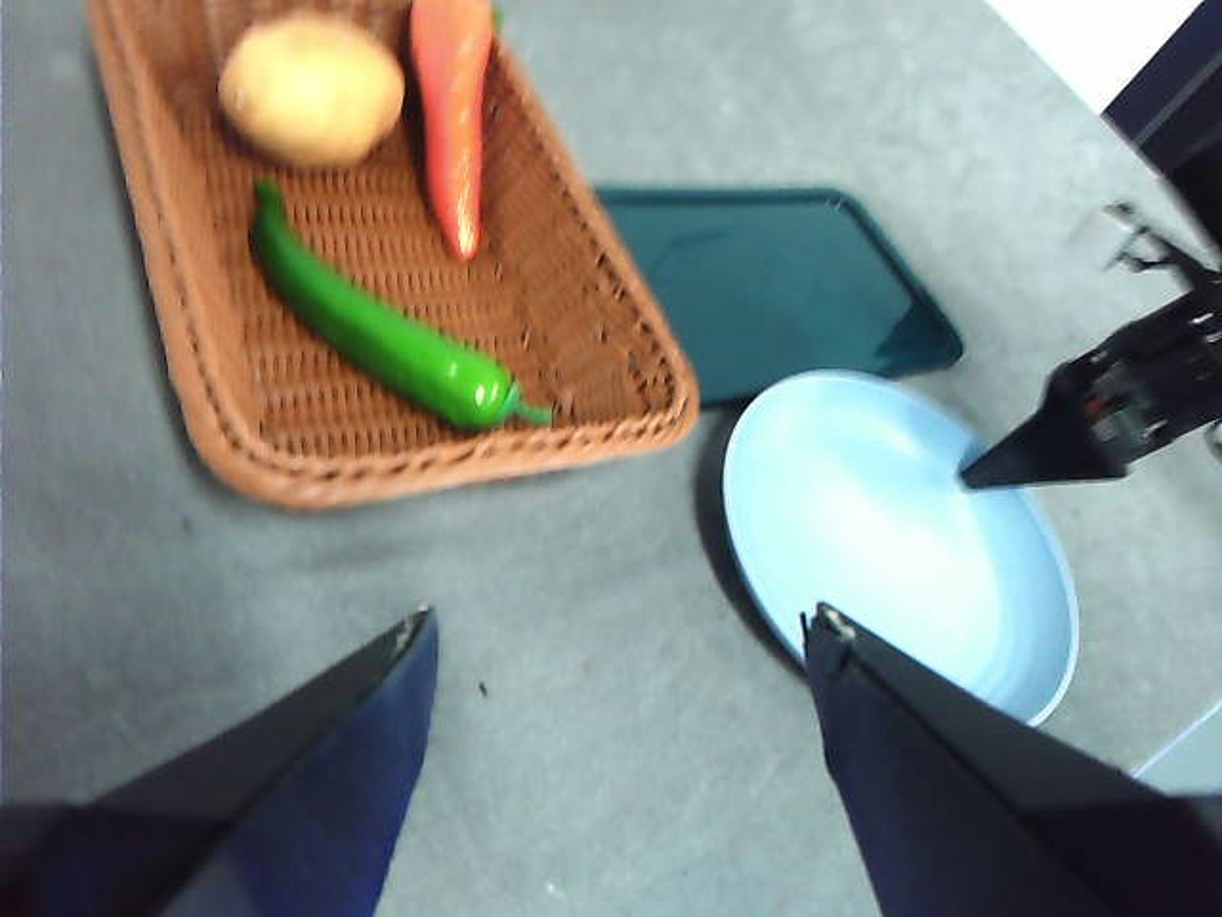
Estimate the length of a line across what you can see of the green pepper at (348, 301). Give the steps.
True size ≈ 13.8 cm
Edge pixels: (252, 224), (501, 423)
Apparent size = sqrt((501 - 252)^2 + (423 - 224)^2) = 319 px
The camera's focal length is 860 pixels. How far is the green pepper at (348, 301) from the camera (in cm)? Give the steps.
Depth = focal length * true size / apparent size = 860 * 13.8 / 319 = 37.2 cm
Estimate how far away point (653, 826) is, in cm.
31.9
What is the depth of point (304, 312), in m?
0.357
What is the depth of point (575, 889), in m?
0.296
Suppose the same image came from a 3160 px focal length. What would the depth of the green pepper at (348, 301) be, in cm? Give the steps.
Depth = focal length * true size / apparent size = 3160 * 13.8 / 319 = 136.7 cm
